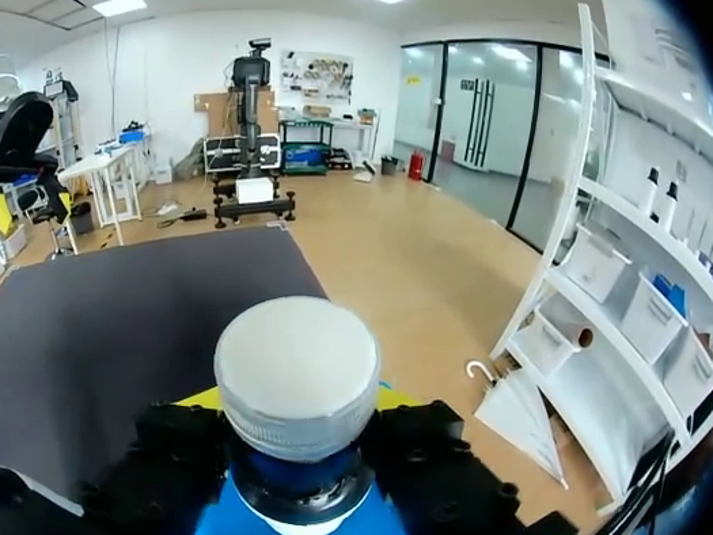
**Question:** how far away is the cap seen at <298, 368> from the spot at pixel <367, 183>
(Unit: millimetres)
**Answer:** 3630 mm

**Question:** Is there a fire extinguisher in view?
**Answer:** Yes, a red fire extinguisher stands by the glass wall.

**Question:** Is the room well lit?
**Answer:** Yes, the room is brightly lit.

**Question:** Distance from camera to the spot at pixel <322, 478>: does it exceed 200 mm? (yes/no)
**Answer:** no

**Question:** For this photo, is the cap seen at <298, 368> or the spot at pixel <253, 129> closer to the camera?
**Answer:** the cap seen at <298, 368>

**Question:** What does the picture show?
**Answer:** A wide-angle view of a workshop or lab with a gripper holding a white-topped object in front, a dark table surface, white shelves on the right, and equipment and glass doors in the back.

**Question:** For this image, determine the depth of the spot at pixel <519, 158>. (Unit: millimetres)
**Answer:** 2722 mm

